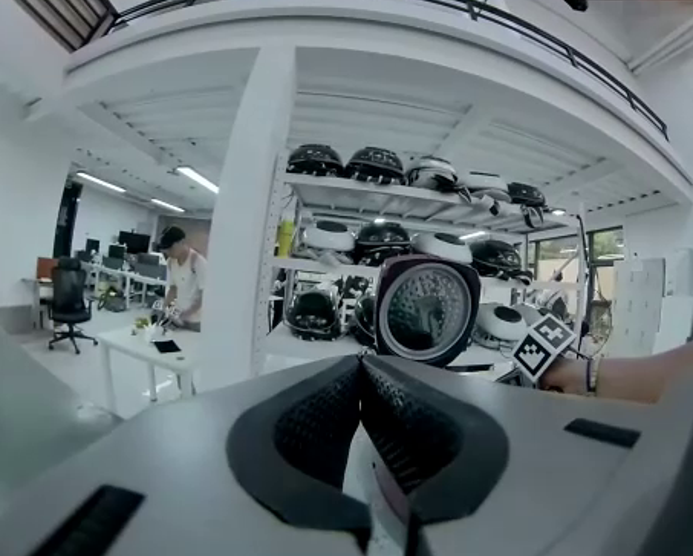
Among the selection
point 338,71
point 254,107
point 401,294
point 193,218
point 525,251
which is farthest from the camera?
point 193,218

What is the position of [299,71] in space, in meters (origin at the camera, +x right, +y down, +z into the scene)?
(-0.322, -1.306, 1.124)

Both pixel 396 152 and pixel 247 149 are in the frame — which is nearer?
pixel 247 149

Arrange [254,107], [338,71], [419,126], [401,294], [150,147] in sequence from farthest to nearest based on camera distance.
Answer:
[150,147] → [419,126] → [338,71] → [254,107] → [401,294]

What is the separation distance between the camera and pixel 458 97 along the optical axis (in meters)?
1.215

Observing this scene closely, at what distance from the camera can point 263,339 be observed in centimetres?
112.9

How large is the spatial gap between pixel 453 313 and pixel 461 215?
1175 mm

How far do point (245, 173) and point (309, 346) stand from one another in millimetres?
922

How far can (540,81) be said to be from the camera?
0.973 metres

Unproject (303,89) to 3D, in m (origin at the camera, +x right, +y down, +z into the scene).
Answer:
(-0.390, -1.605, 1.593)

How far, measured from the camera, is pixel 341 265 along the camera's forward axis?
3.595 feet

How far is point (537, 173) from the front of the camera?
240.8cm

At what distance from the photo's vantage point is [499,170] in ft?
8.451

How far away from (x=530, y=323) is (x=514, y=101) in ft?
5.059

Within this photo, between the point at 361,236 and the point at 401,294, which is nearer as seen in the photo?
the point at 401,294

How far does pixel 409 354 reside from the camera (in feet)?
1.757

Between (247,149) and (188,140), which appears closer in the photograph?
(247,149)

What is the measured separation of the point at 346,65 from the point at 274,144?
2.347 ft

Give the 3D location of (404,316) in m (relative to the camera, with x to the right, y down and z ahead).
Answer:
(0.133, 0.090, 0.526)

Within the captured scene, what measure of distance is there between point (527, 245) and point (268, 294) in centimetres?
209.9

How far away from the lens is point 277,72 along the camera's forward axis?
0.934 m

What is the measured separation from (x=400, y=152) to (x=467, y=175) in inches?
66.34

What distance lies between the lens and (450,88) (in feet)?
3.724
